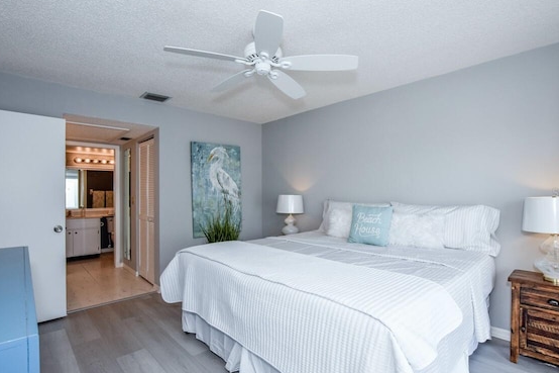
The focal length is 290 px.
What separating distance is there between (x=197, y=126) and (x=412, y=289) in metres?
3.61

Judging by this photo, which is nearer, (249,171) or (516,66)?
(516,66)

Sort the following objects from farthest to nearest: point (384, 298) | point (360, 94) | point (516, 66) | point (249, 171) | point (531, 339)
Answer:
1. point (249, 171)
2. point (360, 94)
3. point (516, 66)
4. point (531, 339)
5. point (384, 298)

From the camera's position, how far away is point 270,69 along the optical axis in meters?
2.11

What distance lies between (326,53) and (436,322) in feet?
6.99

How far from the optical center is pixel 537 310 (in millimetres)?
2112

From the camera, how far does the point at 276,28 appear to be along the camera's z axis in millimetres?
1666

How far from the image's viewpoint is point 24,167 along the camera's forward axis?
2833 mm

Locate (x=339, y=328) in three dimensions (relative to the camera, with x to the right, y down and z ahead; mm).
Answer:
(278, 658, 1338)

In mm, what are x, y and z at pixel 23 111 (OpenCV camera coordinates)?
(-2637, -766, 2986)

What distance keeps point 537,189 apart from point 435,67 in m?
1.39

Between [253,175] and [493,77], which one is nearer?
[493,77]

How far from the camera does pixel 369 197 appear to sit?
3602 millimetres

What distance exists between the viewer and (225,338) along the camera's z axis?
2154 mm

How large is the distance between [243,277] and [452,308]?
48.4 inches

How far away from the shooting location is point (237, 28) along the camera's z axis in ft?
6.97

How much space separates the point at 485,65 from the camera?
272 cm

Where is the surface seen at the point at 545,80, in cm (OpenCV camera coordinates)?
(220, -87, 244)

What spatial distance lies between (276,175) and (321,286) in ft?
11.1

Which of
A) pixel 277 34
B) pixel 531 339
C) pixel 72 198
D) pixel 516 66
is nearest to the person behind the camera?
pixel 277 34

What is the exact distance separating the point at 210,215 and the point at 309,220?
4.87 ft

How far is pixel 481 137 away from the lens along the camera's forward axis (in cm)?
275

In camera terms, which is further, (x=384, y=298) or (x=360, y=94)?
(x=360, y=94)
